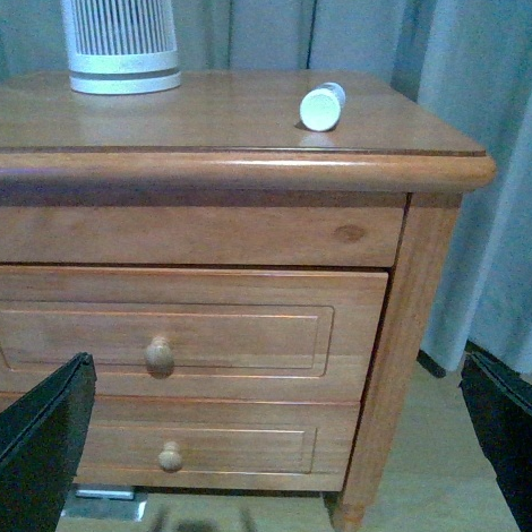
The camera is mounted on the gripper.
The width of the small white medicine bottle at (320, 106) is 3.2 cm.
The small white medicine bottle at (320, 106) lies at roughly 33.3 cm from the camera.
